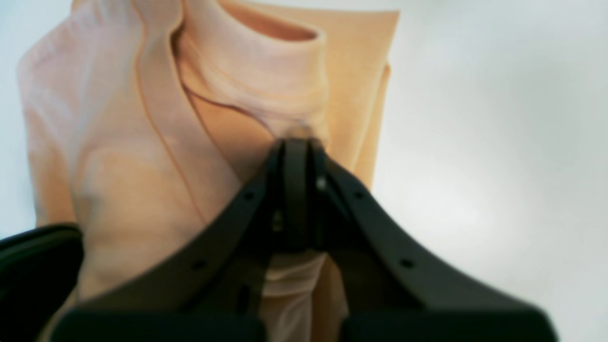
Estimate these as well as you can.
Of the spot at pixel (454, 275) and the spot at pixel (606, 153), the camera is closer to the spot at pixel (454, 275).
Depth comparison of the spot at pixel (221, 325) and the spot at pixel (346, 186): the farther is the spot at pixel (346, 186).
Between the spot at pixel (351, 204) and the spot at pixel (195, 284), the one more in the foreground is the spot at pixel (195, 284).
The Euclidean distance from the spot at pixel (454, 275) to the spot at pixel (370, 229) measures 21 mm.
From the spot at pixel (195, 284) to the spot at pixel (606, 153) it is 204 mm.
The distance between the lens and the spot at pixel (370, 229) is 69 mm.
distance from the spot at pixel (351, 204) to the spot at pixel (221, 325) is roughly 50 mm
